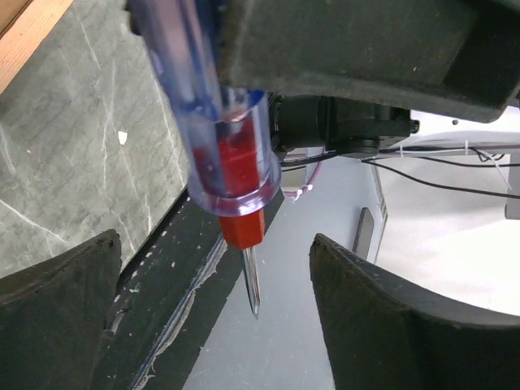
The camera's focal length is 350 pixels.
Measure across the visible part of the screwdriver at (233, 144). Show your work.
Real span ≈ 1.7 cm
Edges: (190, 159), (268, 134)
Span in the image = √((268 - 190)² + (159 - 134)²) = 82 px
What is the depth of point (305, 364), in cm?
52.3
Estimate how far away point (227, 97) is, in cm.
6.2
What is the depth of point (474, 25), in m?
0.081
